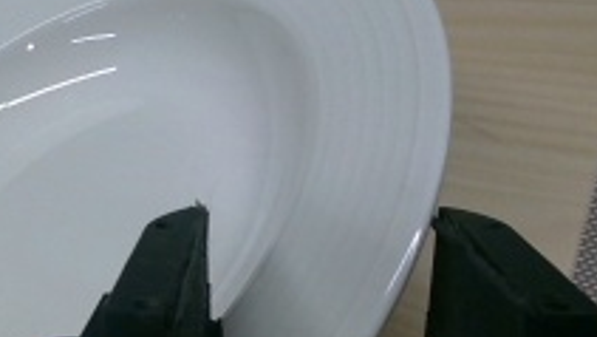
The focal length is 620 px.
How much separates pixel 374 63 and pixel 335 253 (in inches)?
1.62

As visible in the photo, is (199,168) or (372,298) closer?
(372,298)

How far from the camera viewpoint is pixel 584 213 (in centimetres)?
18.9

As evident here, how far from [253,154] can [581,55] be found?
13.8 centimetres

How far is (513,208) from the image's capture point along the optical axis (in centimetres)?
19.6

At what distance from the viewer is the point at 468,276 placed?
0.084 m

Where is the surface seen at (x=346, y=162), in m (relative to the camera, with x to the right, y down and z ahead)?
(0.008, -0.001, 0.107)

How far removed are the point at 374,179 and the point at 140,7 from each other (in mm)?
123

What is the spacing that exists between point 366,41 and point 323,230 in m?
0.045

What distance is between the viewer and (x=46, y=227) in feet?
0.577

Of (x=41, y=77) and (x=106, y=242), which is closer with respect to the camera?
(x=106, y=242)

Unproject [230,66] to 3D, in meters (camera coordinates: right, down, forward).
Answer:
(-0.019, -0.028, 0.175)

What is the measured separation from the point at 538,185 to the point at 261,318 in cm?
13.2

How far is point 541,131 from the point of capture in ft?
0.695

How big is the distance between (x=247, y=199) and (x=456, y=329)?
0.074m

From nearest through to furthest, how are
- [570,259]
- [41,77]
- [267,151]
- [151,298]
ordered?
1. [151,298]
2. [267,151]
3. [570,259]
4. [41,77]

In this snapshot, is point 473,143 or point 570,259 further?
point 473,143

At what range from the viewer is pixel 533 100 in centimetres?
22.1

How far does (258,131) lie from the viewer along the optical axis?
0.532 feet

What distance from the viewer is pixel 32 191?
18.6 cm

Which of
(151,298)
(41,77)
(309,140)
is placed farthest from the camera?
(41,77)

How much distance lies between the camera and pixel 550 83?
0.225 m

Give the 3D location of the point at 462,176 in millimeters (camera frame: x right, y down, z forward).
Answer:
(54, 3, 207)
